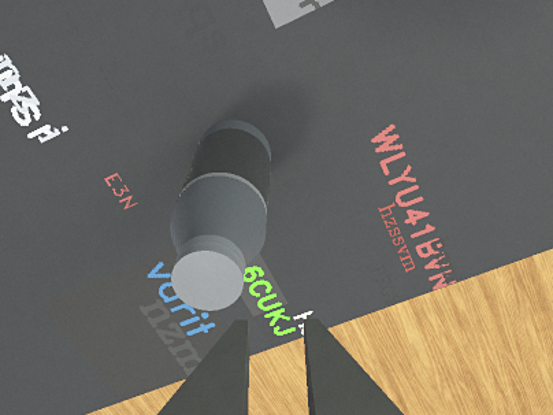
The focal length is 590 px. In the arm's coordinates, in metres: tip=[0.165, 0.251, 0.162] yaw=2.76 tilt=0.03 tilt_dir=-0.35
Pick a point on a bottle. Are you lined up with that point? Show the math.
Bottle: at (221, 215)
Where the gripper would land: (282, 100)
Offset right in the picture ≈ -0.026 m
Offset up in the picture ≈ -0.018 m
Picture right, in the arm's axes = (cos(yaw), sin(yaw)) = (cos(2.76), sin(2.76)) = (-0.928, 0.372)
Picture up, in the arm's axes = (-sin(yaw), cos(yaw)) = (-0.372, -0.928)
Move = offset right × picture right + offset up × picture up = -0.026 × (-0.928, 0.372) + (-0.018) × (-0.372, -0.928) = (0.031, 0.007) m
Target = tip + move = (0.165, 0.251) + (0.031, 0.007) = (0.196, 0.258) m
Length of the move = √(0.031² + 0.007²) = 0.032 m
Lined up (within 0.02 m)? 0.032 ≥ 0.02, so no
